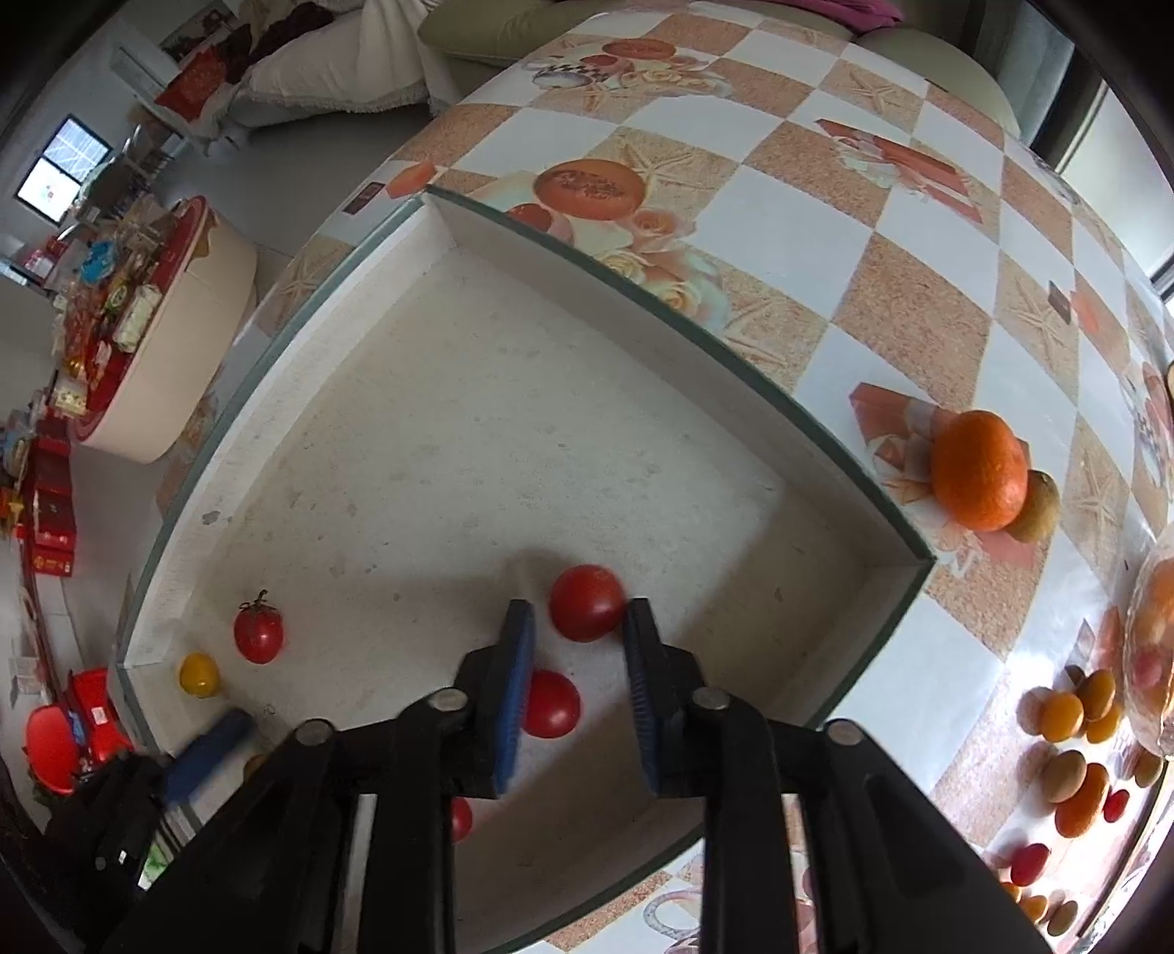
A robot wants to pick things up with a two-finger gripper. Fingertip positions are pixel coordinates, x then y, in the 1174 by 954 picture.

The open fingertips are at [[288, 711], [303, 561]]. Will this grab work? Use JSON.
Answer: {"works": false, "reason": "slips"}

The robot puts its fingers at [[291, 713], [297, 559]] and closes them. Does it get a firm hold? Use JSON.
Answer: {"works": false, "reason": "slips"}

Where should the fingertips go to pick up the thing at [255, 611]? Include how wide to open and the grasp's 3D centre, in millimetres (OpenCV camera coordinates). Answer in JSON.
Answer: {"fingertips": [[260, 681], [284, 575]], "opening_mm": 49, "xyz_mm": [-121, 51, 144]}

